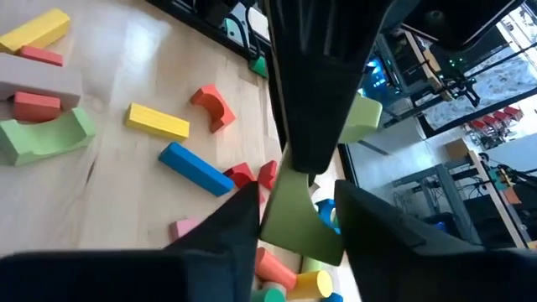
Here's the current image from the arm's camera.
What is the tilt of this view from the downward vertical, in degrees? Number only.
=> 51
